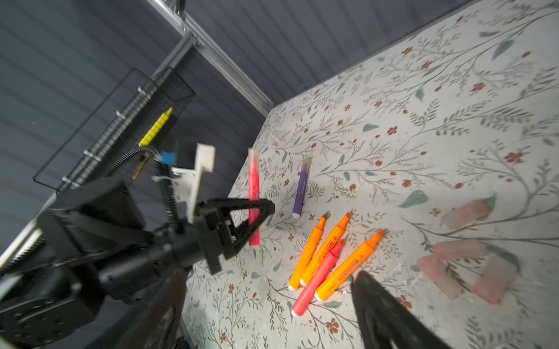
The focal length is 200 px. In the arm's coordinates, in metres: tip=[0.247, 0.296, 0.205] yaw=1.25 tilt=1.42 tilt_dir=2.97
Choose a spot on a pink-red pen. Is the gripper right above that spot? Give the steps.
Pink-red pen: pixel (253, 187)
Where the gripper would land: below the image
Gap right in the image ≈ -0.077 m
Gap up in the image ≈ 0.152 m
Image right, in the arm's axes = (cos(yaw), sin(yaw)) = (cos(1.25), sin(1.25)) = (0.315, 0.949)
Image up, in the arm's axes = (-sin(yaw), cos(yaw)) = (-0.949, 0.315)
Move = gap right · image right + gap up · image up = -0.077 · (0.315, 0.949) + 0.152 · (-0.949, 0.315) = (-0.169, -0.025) m
Target = tip + move = (0.247, 0.296) + (-0.169, -0.025) = (0.078, 0.271) m
Length of the move = √((-0.169)² + (-0.025)²) = 0.171 m
Lined up (within 0.02 m)? 0.171 ≥ 0.02, so no
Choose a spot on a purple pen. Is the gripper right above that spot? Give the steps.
Purple pen: pixel (300, 188)
Where the gripper would land: below the image
Gap right in the image ≈ -0.083 m
Gap up in the image ≈ 0.251 m
Image right, in the arm's axes = (cos(yaw), sin(yaw)) = (cos(1.25), sin(1.25)) = (0.315, 0.949)
Image up, in the arm's axes = (-sin(yaw), cos(yaw)) = (-0.949, 0.315)
Move = gap right · image right + gap up · image up = -0.083 · (0.315, 0.949) + 0.251 · (-0.949, 0.315) = (-0.264, 0.000) m
Target = tip + move = (0.247, 0.296) + (-0.264, 0.000) = (-0.017, 0.296) m
Length of the move = √((-0.264)² + 0.000²) = 0.264 m
Lined up (within 0.02 m)? 0.264 ≥ 0.02, so no
